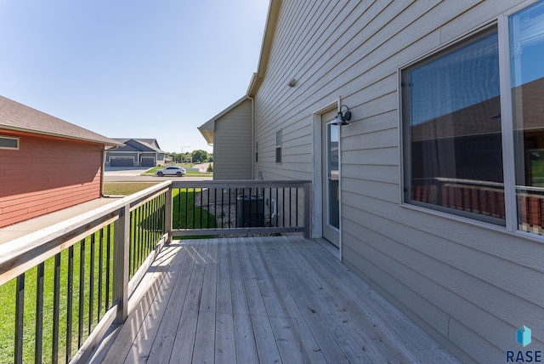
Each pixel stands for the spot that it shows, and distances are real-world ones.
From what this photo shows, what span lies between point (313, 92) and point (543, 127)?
3049mm

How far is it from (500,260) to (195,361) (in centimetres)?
174

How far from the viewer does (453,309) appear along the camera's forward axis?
4.96 ft

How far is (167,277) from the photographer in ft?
8.36

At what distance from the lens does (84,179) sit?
952 centimetres

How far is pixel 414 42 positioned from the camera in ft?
5.97

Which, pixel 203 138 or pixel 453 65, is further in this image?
pixel 203 138

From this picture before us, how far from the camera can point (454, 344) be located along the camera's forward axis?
1.50m

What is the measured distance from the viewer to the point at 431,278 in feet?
5.50

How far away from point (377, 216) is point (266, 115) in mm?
5735

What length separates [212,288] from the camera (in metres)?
2.33

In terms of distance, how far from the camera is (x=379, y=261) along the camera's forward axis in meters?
2.24

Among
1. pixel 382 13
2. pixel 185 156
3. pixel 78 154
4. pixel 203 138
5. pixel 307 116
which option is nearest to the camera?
pixel 382 13

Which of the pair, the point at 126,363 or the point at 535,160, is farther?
the point at 126,363

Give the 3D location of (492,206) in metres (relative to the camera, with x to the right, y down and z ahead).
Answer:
(1.17, 0.13, 1.31)

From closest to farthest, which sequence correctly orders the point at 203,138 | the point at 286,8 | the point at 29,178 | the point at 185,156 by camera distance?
the point at 286,8 < the point at 29,178 < the point at 203,138 < the point at 185,156

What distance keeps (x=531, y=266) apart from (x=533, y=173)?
42 centimetres

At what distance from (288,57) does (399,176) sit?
4.24 metres

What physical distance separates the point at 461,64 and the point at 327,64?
2099mm

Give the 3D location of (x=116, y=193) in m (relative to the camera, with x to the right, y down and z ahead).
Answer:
(-7.81, 0.58, 12.43)

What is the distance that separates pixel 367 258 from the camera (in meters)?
2.44

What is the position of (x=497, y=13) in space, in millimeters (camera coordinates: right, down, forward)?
(1144, -855, 1252)
